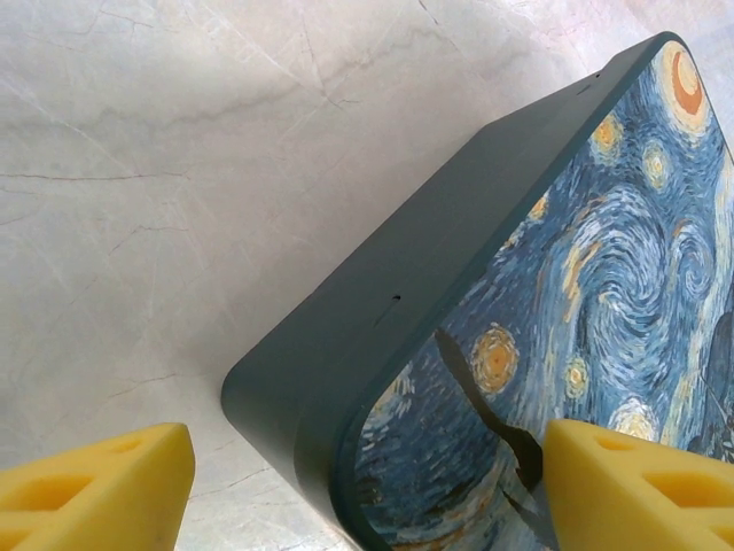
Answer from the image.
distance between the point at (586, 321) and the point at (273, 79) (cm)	12.2
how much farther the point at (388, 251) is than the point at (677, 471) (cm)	6.2
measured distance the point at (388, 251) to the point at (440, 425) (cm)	6.1
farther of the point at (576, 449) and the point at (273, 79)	point at (273, 79)
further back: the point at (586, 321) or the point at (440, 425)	point at (586, 321)
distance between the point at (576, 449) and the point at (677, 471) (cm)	1.5
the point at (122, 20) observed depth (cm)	12.7
